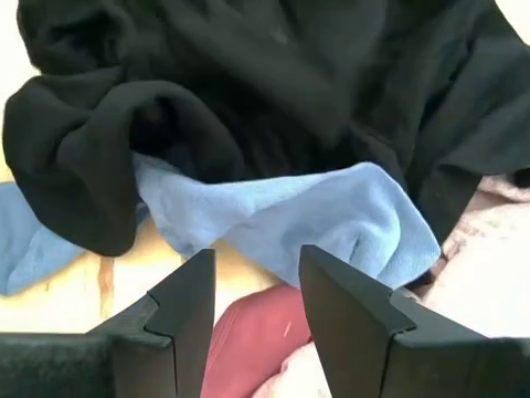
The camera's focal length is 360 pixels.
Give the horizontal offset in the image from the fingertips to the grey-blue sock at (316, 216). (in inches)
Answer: Right by 1.4 inches
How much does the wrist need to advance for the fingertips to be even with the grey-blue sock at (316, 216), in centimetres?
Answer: 7.7 centimetres
